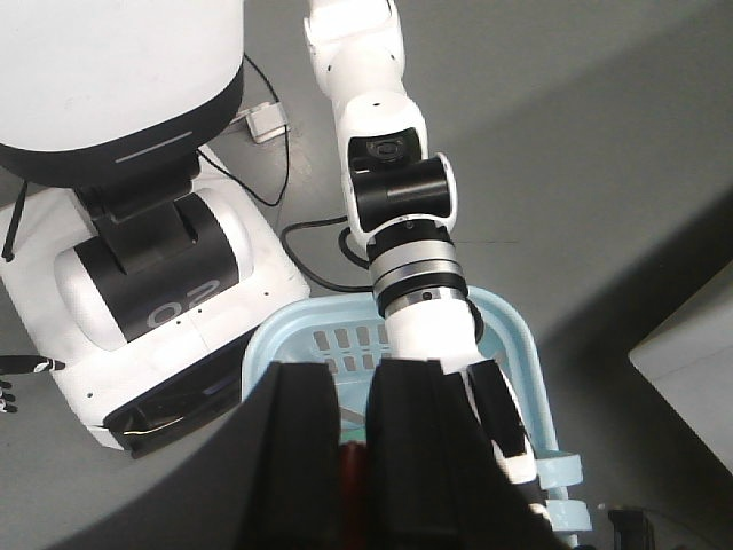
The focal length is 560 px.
How far does the basket @ (515, 332) lie from the point of view of this shot in metres? A rough figure will do. Tell me briefly.
0.44 metres, roughly.

